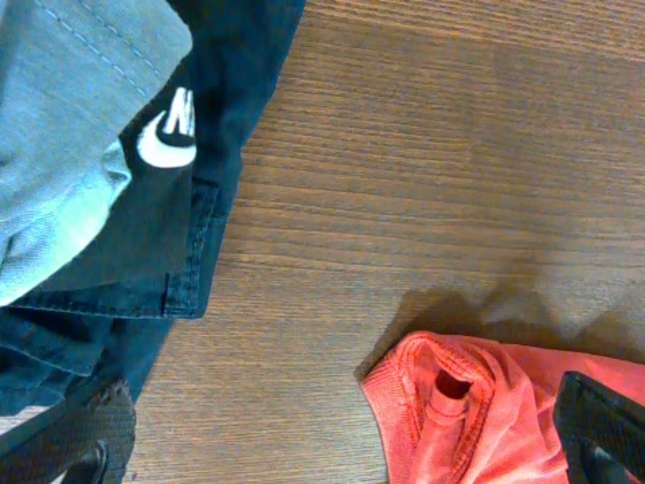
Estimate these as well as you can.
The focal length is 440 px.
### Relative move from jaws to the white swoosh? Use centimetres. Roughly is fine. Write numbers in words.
left by five centimetres, up by four centimetres and forward by six centimetres

